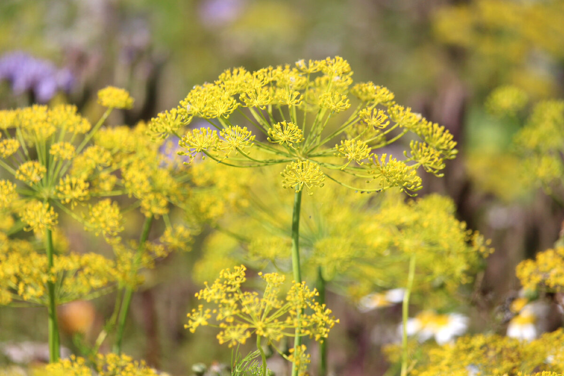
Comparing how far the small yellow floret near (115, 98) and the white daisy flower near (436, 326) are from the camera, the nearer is the small yellow floret.
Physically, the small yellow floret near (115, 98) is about 16 millimetres in length.
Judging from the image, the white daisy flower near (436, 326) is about 41 millimetres long.
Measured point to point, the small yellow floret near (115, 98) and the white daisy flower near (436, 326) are 233 millimetres apart.
